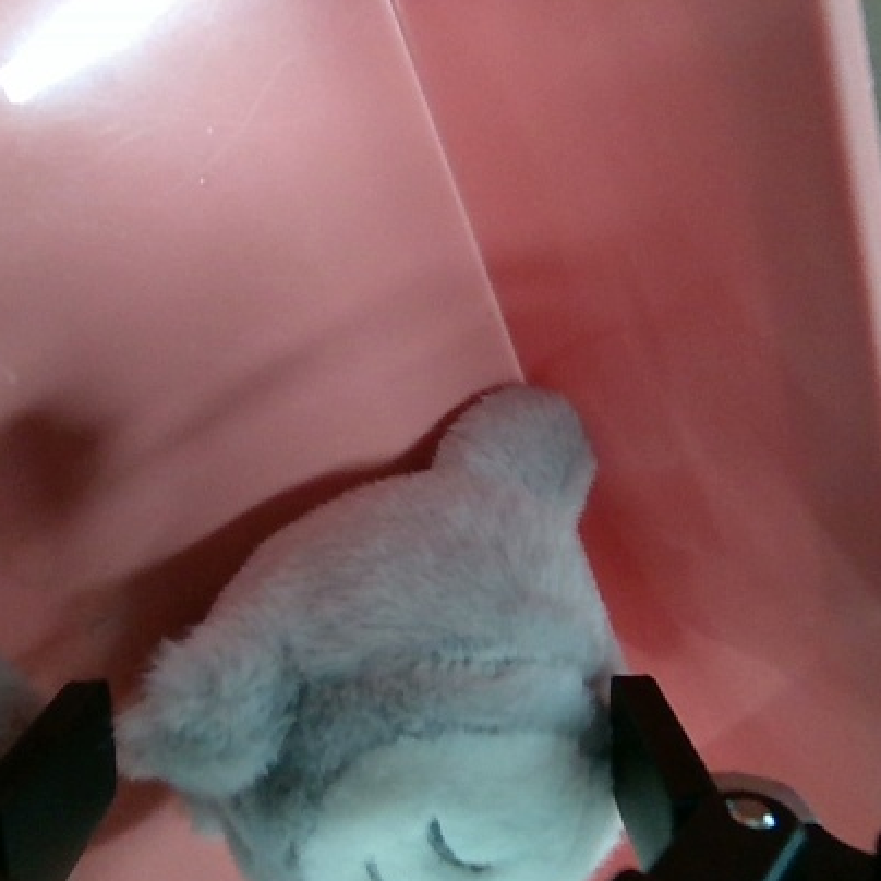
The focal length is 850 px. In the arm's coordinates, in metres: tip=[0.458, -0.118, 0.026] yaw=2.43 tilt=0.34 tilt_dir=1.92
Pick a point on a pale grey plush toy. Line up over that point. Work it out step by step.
Pale grey plush toy: at (380, 714)
Going straight down, the gripper lands at: (361, 692)
Offset right in the image ≈ -0.004 m
Offset up in the image ≈ 0.018 m, ignoring height (the point only appears below the landing spot because of the viewpoint)
Image right, in the arm's axes = (cos(yaw), sin(yaw)) = (cos(2.43), sin(2.43)) = (-0.757, 0.653)
Image up, in the arm's axes = (-sin(yaw), cos(yaw)) = (-0.653, -0.757)
Move = offset right · image right + offset up · image up = -0.004 · (-0.757, 0.653) + 0.018 · (-0.653, -0.757) = (-0.009, -0.016) m
Target = tip + move = (0.458, -0.118) + (-0.009, -0.016) = (0.449, -0.134) m
Length of the move = √((-0.009)² + (-0.016)²) = 0.018 m
Already lined up (within 0.02 m)? 0.018 < 0.02, so yes
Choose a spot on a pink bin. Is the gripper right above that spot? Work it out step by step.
Pink bin: at (90, 288)
Going straight down, the gripper lands at: (361, 692)
Offset right in the image ≈ -0.042 m
Offset up in the image ≈ 0.078 m
Image right, in the arm's axes = (cos(yaw), sin(yaw)) = (cos(2.43), sin(2.43)) = (-0.757, 0.653)
Image up, in the arm's axes = (-sin(yaw), cos(yaw)) = (-0.653, -0.757)
Move = offset right · image right + offset up · image up = -0.042 · (-0.757, 0.653) + 0.078 · (-0.653, -0.757) = (-0.019, -0.086) m
Target = tip + move = (0.458, -0.118) + (-0.019, -0.086) = (0.439, -0.204) m
Length of the move = √((-0.019)² + (-0.086)²) = 0.088 m
Lined up (within 0.02 m)? 0.088 ≥ 0.02, so no
